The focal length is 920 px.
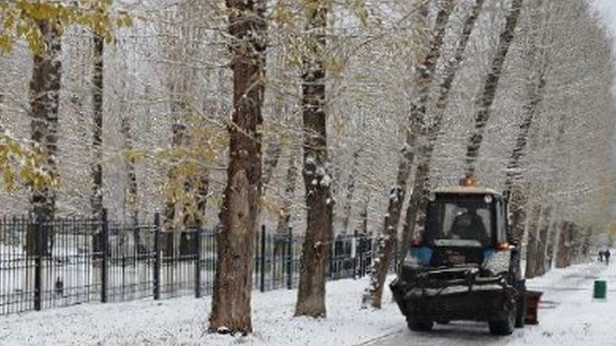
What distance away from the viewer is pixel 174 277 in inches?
860

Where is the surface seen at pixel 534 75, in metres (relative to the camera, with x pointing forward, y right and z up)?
(28.52, 7.03, 3.04)

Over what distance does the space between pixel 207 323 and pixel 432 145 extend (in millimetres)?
7377

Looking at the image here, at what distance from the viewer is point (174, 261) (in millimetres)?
21779

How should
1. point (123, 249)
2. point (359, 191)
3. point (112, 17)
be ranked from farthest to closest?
1. point (359, 191)
2. point (123, 249)
3. point (112, 17)

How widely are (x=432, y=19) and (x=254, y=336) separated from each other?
816 centimetres

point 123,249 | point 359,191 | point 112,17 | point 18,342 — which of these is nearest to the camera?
point 112,17

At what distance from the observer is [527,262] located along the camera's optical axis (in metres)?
35.9

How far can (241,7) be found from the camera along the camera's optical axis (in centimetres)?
1314

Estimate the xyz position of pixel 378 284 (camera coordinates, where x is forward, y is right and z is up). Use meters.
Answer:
(20.44, 1.56, -2.48)

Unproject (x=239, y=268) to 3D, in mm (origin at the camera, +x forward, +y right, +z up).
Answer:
(13425, -1002, -1408)

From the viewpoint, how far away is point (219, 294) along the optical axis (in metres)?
13.5

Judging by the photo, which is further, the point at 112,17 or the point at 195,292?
the point at 195,292

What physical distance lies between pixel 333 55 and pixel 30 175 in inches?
288

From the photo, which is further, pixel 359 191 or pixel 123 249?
pixel 359 191

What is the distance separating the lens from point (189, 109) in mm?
15822

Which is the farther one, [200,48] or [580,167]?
[580,167]

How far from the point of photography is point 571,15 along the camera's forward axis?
99.6 ft

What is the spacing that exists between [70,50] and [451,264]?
1508 cm

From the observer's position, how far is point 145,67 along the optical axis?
98.6ft

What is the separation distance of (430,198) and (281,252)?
38.2 feet

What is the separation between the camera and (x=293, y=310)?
1930 centimetres

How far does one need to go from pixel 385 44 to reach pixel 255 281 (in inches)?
487
